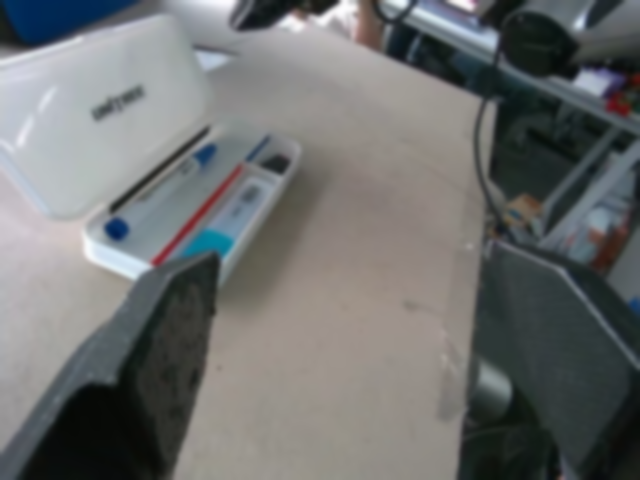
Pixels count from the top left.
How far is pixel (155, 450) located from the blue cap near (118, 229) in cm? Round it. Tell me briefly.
Somewhere around 21 centimetres.
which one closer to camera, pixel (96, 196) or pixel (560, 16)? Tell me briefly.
pixel (96, 196)
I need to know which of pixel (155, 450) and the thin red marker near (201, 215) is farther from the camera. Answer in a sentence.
I'd go with the thin red marker near (201, 215).
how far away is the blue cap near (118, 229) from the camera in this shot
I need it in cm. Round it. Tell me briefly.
Around 24 centimetres.
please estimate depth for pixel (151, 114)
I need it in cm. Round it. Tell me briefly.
Roughly 29 centimetres from the viewpoint.
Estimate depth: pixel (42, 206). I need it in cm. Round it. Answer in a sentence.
The depth is 22 centimetres.
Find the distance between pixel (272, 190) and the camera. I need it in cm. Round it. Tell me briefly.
Maybe 30 centimetres.
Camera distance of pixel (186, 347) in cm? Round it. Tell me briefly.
Somewhere near 8 centimetres.
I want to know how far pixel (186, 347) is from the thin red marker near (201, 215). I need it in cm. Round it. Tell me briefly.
Somewhere around 21 centimetres.
